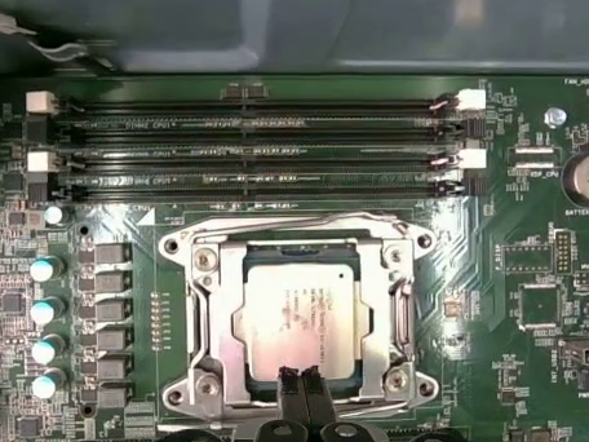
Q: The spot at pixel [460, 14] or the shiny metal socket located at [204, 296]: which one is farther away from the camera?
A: The shiny metal socket located at [204, 296].
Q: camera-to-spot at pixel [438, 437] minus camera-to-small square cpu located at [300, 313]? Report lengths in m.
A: -0.074 m.
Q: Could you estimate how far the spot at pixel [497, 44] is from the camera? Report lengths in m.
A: 0.172 m.
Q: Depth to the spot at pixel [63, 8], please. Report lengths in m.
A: 0.142 m.
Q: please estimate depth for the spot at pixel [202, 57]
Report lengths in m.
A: 0.182 m.
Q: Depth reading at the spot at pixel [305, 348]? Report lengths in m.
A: 0.186 m.
